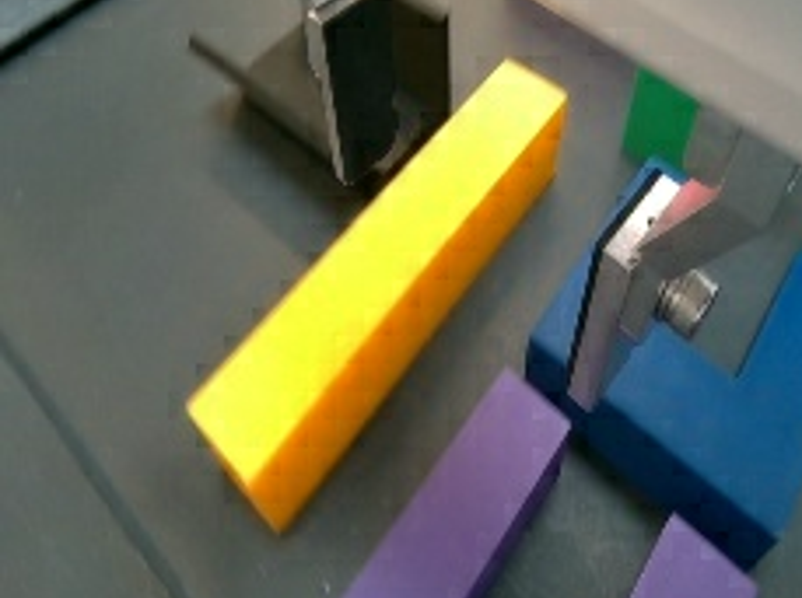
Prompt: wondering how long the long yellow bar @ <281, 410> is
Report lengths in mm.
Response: 199mm.

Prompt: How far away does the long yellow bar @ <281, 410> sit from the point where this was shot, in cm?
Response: 19.8cm.

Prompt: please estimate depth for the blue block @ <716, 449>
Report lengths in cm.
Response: 19.0cm.

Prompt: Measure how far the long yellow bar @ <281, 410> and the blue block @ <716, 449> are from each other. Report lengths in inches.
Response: 6.1in.

